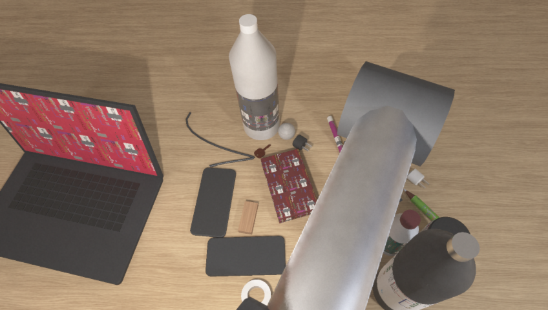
depth of the ball seen at (x=286, y=131) - 819 mm
sensor-to-phone seen at (x=245, y=256) distance - 714 mm
the block seen at (x=248, y=217) distance from viewpoint - 746 mm
